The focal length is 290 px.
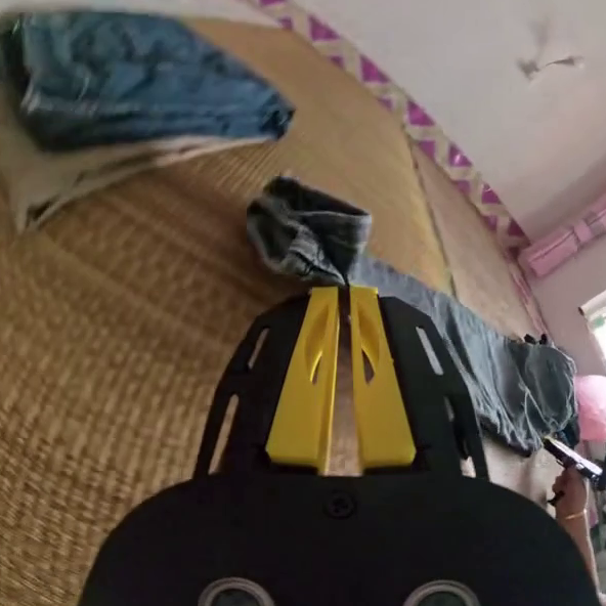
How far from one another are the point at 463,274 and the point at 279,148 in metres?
0.724

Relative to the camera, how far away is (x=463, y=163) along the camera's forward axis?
1980mm

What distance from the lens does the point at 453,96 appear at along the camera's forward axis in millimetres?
1613

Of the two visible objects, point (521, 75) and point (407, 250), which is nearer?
point (407, 250)

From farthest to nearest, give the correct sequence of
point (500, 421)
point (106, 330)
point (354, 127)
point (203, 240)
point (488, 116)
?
point (488, 116) → point (354, 127) → point (500, 421) → point (203, 240) → point (106, 330)

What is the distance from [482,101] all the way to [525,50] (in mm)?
567

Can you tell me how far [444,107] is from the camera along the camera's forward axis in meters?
1.699

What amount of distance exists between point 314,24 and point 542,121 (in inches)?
76.92

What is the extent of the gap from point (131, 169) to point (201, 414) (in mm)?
279

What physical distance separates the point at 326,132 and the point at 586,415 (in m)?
1.825

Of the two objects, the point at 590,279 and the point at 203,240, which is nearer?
the point at 203,240

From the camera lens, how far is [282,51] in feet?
3.196

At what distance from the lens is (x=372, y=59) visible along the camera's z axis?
1.551m

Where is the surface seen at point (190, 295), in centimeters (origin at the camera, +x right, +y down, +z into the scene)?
(-11.3, -0.6, 28.1)

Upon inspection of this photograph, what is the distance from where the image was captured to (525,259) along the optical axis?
227.1cm

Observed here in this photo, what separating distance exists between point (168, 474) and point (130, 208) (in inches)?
10.22

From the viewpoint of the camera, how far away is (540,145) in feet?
5.466

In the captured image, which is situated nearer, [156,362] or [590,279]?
[156,362]

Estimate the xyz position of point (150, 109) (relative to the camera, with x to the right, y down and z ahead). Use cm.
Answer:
(-18.9, -22.0, 27.0)

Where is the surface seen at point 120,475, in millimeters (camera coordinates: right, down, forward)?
(-139, 127, 172)

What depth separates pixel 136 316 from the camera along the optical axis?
23.9 centimetres

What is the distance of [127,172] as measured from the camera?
0.287 m

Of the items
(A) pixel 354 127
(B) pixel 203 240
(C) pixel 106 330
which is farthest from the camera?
(A) pixel 354 127
